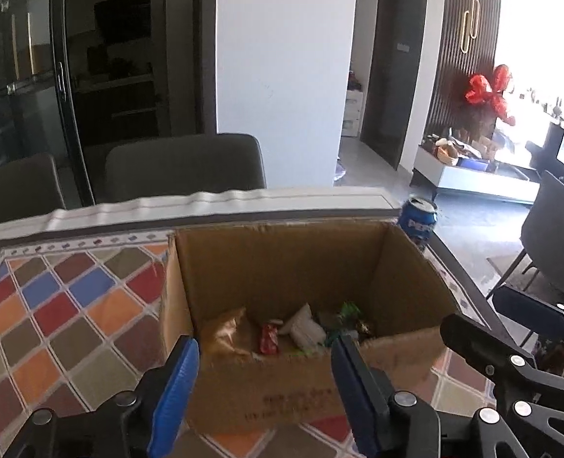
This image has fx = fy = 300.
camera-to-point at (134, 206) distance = 574 millimeters
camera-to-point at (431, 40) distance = 1888 millimeters
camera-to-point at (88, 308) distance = 349 millimeters
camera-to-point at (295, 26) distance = 1056 millimeters
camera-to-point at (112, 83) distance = 2494 millimeters
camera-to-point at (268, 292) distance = 326 millimeters
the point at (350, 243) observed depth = 308 millimeters
